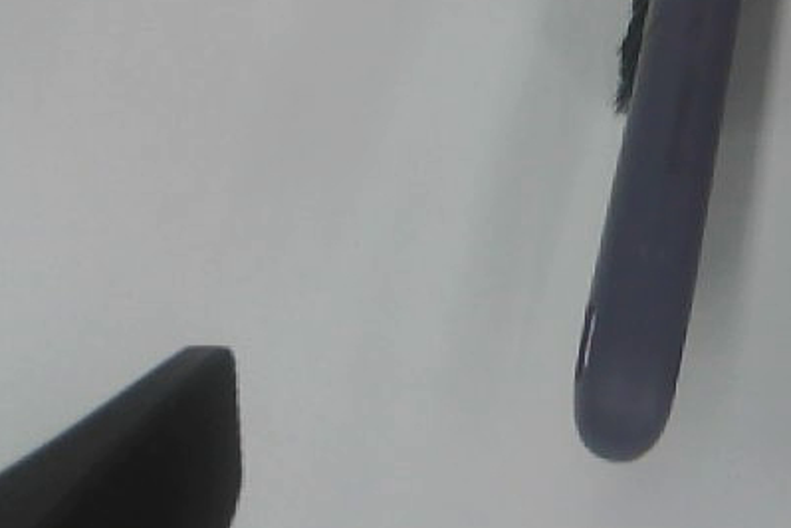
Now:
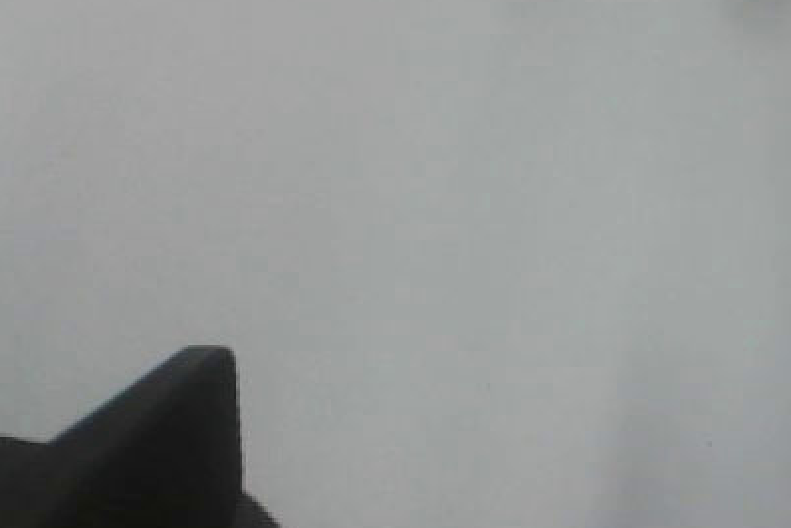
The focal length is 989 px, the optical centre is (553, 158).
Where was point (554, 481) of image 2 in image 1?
out of view
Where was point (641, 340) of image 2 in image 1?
out of view
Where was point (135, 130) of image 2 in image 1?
out of view
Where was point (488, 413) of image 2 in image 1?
out of view
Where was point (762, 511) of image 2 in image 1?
out of view
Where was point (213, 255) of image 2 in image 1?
out of view
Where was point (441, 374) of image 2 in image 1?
out of view
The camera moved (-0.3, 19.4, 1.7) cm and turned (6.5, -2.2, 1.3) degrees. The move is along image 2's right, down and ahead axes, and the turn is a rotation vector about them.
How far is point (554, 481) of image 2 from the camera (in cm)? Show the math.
Same point in image 1: out of view, so can't triangulate
Depth ≈ 29.4 cm
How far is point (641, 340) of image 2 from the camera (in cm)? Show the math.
Same point in image 1: out of view, so can't triangulate
Depth ≈ 30.7 cm
